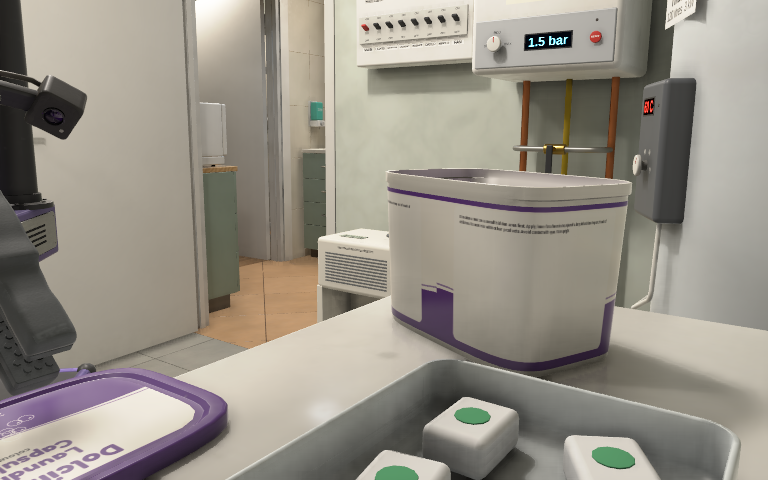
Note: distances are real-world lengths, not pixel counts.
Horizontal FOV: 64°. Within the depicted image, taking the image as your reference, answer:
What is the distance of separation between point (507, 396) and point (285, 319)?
10.017 feet

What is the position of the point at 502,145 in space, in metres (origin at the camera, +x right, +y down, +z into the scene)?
(0.385, -0.307, 1.981)

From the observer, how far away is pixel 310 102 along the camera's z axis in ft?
15.632

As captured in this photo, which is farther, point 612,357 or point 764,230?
point 764,230

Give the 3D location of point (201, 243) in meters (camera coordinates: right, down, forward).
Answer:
(-0.913, 0.018, 3.052)

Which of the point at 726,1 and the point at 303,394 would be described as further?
the point at 726,1

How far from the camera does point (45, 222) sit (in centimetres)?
91.0

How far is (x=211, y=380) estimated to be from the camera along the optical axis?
35.9 centimetres

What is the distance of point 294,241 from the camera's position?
4811 mm

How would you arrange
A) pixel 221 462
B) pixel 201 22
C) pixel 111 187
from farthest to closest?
pixel 201 22
pixel 111 187
pixel 221 462

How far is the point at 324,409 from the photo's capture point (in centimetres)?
32.3

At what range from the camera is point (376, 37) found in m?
2.086

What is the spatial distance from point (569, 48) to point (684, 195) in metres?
0.528

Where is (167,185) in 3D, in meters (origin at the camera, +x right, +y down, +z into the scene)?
(-0.997, -0.251, 2.811)

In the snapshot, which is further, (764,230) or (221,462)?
(764,230)

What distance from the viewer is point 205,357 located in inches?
106.97

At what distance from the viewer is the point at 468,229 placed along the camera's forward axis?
0.377 metres

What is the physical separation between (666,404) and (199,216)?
114.33 inches

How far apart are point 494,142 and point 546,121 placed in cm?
18.4

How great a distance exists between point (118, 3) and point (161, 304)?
1321 millimetres

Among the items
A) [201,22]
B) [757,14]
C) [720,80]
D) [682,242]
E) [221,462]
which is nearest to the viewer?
[221,462]

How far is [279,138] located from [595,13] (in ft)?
10.997

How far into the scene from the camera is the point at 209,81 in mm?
4798
